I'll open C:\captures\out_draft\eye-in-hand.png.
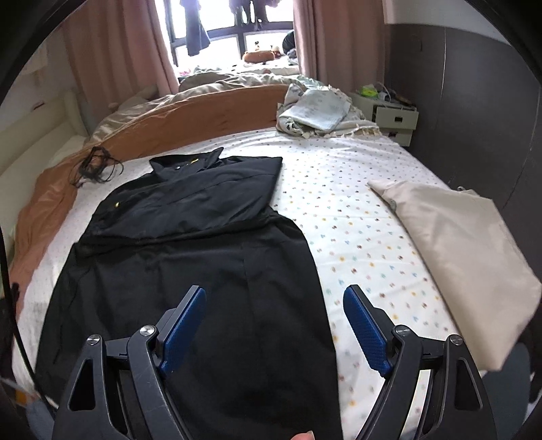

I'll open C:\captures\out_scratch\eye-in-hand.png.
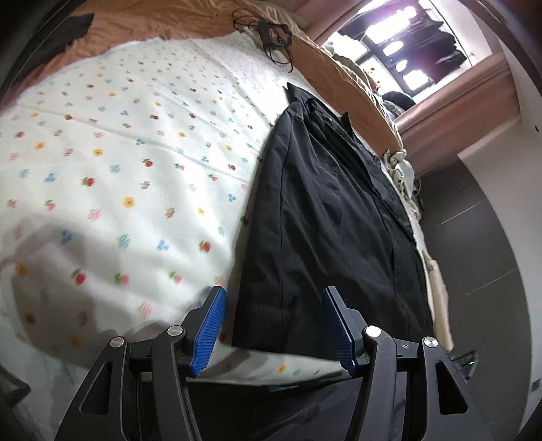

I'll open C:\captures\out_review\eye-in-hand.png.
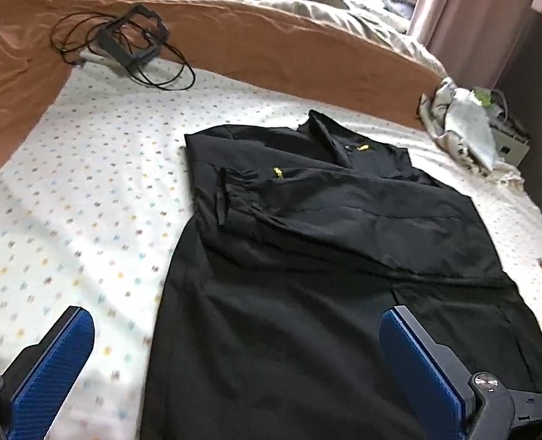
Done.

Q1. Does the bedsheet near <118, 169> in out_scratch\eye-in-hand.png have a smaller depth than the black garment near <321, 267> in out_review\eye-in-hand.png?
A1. Yes

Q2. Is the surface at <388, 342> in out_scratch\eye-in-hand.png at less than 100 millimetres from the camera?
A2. Yes

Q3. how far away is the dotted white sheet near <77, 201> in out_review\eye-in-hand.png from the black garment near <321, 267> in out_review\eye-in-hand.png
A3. 305 millimetres

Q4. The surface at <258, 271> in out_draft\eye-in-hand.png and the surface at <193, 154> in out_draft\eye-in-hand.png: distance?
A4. 496 millimetres

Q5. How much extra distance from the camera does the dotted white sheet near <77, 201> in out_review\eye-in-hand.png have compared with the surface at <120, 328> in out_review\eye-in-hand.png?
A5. 92 millimetres

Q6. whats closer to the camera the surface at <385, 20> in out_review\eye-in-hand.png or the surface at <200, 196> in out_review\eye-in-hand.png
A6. The surface at <200, 196> in out_review\eye-in-hand.png

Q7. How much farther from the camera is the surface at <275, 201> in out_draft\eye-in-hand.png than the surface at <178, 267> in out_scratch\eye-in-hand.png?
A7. 291 millimetres

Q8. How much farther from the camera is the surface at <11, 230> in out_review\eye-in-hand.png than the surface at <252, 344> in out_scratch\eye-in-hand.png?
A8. 194 millimetres

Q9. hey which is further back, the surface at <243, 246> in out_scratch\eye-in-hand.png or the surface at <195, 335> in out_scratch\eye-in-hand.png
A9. The surface at <243, 246> in out_scratch\eye-in-hand.png

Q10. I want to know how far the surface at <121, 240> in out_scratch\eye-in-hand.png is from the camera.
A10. 87 millimetres

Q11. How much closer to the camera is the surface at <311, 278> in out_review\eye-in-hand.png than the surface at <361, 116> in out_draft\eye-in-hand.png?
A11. 359 millimetres

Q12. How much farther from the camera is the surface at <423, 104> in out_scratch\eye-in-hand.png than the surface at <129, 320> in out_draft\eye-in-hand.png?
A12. 889 millimetres

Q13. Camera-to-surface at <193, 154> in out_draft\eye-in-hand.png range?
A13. 590 millimetres

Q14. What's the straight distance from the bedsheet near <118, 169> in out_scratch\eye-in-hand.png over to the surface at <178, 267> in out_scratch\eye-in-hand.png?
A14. 74 millimetres

